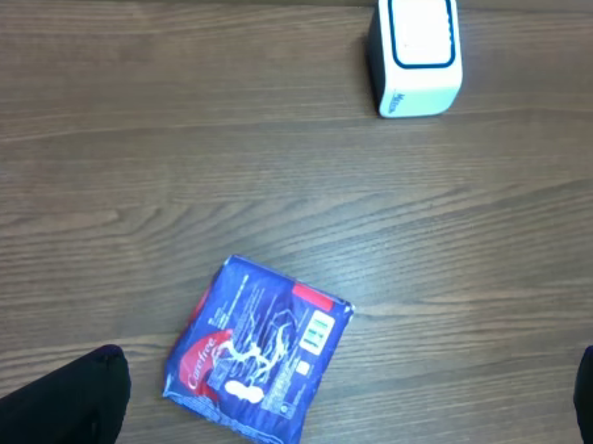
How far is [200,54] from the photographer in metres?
0.497

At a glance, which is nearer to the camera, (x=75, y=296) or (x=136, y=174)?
(x=75, y=296)

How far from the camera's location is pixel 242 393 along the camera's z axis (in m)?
0.338

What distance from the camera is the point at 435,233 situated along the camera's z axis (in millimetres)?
455

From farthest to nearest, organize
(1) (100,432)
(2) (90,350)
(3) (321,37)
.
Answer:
(3) (321,37) → (2) (90,350) → (1) (100,432)

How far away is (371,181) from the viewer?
46.6 centimetres

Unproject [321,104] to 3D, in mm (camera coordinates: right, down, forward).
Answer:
(30, -135, 490)

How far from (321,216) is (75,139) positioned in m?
0.261

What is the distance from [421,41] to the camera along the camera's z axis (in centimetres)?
43.7

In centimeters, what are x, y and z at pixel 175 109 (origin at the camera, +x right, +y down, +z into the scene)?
(-12.8, -12.1, 47.5)

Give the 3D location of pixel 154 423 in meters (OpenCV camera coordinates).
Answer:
(-0.122, 0.175, 0.385)

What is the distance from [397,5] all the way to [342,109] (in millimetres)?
123

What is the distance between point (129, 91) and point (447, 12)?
352 millimetres

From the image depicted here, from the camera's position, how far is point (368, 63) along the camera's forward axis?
0.511 metres

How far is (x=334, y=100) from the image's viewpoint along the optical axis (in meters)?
0.493

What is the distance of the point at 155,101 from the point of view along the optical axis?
0.476 metres

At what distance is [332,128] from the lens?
482 millimetres

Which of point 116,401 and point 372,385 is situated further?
point 372,385

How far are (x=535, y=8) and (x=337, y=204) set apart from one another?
1.360 feet

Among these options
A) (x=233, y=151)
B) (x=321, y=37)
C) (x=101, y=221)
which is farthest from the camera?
(x=321, y=37)

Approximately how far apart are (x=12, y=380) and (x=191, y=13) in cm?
41.4

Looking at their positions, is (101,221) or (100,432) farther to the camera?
(101,221)

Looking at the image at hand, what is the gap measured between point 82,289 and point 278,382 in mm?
205
